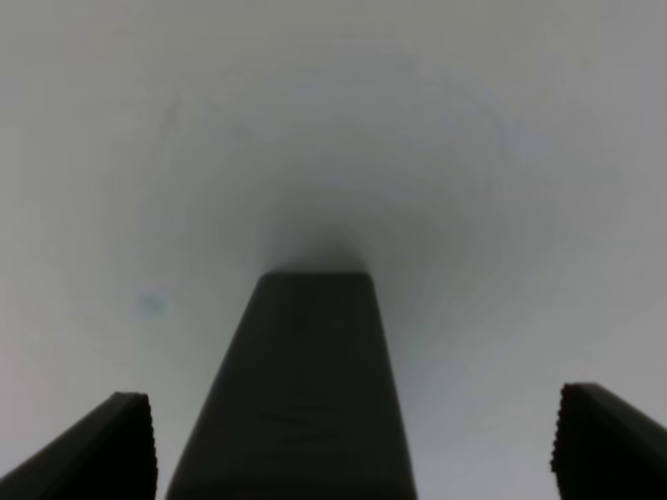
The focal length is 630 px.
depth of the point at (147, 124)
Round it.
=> 17 cm
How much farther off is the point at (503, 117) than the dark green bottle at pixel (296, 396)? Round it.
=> 6 cm
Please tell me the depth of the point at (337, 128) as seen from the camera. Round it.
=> 17 cm
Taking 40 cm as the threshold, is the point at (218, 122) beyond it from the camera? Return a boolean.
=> False
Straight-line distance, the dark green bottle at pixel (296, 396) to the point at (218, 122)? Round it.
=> 9 cm
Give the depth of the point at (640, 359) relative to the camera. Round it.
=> 19 cm
